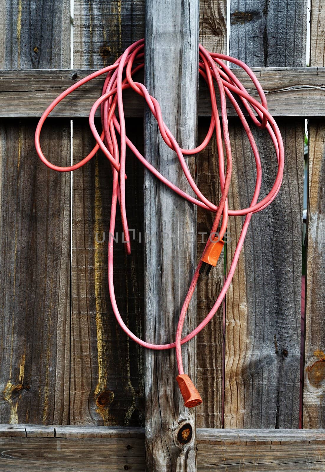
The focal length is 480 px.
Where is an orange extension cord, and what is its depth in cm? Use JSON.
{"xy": [117, 166], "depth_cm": 82.8}
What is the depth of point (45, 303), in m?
0.968
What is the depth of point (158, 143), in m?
0.839
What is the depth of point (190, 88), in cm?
83.3
